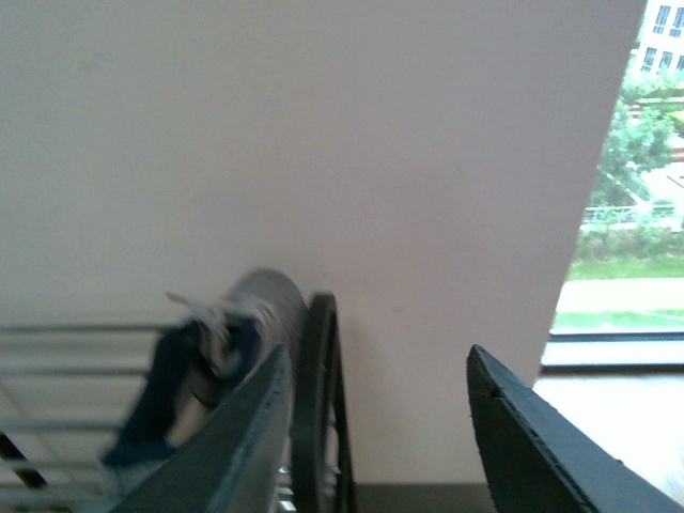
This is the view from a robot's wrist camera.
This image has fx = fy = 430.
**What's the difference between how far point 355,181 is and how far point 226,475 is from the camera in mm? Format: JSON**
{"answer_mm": 292}

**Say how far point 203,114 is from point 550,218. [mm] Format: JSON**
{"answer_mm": 304}

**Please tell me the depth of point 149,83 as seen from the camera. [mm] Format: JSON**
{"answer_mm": 317}

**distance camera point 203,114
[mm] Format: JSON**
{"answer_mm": 328}

